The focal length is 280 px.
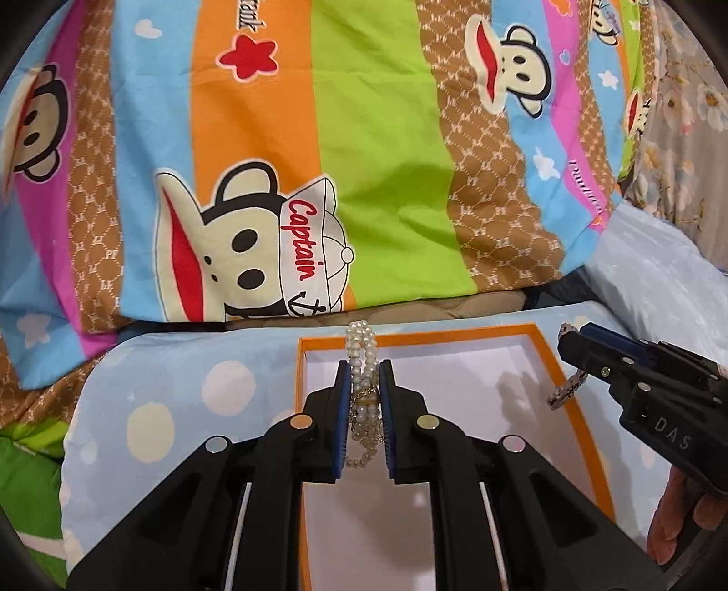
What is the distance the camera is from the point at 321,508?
135 mm

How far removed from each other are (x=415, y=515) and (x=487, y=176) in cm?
35.6

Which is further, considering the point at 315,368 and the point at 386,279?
the point at 386,279

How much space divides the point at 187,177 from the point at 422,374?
26.7 cm

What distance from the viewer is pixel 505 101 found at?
31.2 cm

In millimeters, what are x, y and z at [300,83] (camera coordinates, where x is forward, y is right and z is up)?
(231, -67, 225)

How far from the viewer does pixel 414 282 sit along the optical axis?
0.31 meters

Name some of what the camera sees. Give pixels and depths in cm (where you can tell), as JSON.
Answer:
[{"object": "striped cartoon-monkey blanket", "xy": [364, 159], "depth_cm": 26.7}, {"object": "white pearl bracelet", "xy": [362, 350]}, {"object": "orange box", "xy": [418, 335], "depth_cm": 22.2}, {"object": "light blue spotted cushion", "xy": [182, 386], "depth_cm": 18.7}, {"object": "watch band", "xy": [567, 388]}]

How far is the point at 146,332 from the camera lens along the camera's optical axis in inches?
9.91

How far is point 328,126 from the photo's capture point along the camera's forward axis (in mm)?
251

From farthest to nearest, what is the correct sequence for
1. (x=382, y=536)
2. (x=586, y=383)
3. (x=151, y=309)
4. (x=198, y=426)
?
(x=151, y=309), (x=586, y=383), (x=198, y=426), (x=382, y=536)

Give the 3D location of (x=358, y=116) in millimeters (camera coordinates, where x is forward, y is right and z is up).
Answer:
(256, -5, 191)

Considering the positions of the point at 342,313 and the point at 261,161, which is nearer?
the point at 261,161

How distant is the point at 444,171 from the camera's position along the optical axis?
288 millimetres

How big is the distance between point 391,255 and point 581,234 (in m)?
0.30

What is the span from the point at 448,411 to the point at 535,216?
286 millimetres

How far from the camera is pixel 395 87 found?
10.17 inches

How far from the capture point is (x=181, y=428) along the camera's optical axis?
0.16 metres
